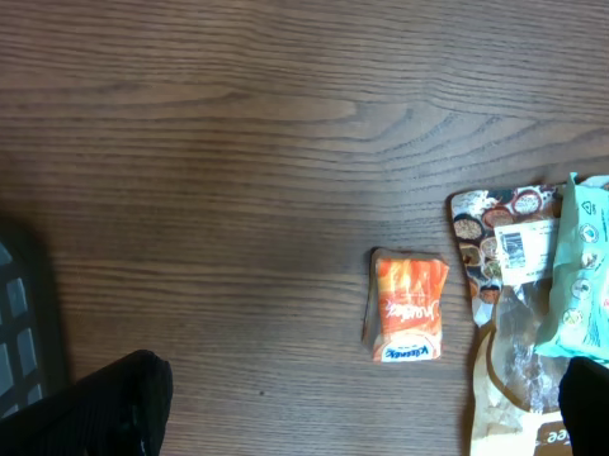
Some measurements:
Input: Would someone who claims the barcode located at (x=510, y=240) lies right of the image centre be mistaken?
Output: no
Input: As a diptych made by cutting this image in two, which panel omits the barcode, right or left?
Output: left
